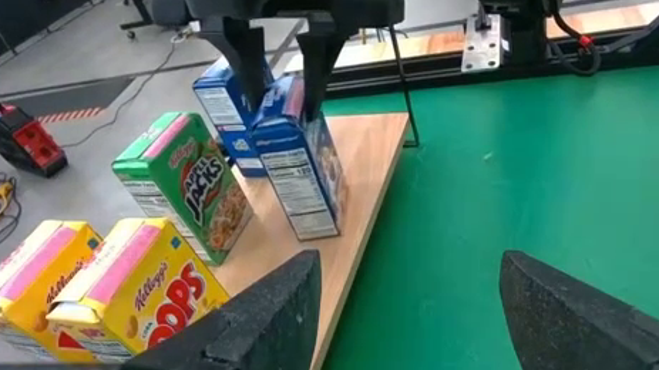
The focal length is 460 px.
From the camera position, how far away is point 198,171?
0.405m

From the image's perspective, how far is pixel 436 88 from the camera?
62.8 centimetres

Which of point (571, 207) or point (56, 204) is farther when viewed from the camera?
point (56, 204)

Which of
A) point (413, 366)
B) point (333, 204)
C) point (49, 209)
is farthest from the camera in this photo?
point (49, 209)

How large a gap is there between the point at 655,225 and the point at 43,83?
15.097ft

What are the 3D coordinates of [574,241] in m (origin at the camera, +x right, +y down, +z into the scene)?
(0.212, 0.049, 0.381)

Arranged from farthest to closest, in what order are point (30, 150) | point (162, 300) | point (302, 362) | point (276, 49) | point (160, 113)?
point (276, 49) → point (160, 113) → point (30, 150) → point (162, 300) → point (302, 362)

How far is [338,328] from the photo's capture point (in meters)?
0.393

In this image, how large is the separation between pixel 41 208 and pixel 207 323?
109.51 inches

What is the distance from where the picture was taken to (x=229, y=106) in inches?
17.84

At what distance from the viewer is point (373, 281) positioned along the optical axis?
0.417 metres

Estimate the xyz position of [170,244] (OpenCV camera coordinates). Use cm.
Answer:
(-9.8, 3.7, 29.4)

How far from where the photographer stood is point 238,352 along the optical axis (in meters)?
0.062

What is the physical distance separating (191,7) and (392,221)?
0.268 meters

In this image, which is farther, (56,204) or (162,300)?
(56,204)

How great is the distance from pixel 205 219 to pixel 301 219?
8.4 cm

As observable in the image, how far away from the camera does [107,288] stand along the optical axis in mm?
258

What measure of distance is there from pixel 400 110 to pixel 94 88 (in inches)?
140.03

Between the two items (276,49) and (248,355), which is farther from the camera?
(276,49)

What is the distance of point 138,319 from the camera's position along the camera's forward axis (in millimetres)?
270

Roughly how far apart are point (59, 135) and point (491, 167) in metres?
3.249

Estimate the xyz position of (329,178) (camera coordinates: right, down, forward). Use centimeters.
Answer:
(0.1, -0.5, 39.9)

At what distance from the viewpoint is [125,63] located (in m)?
3.821
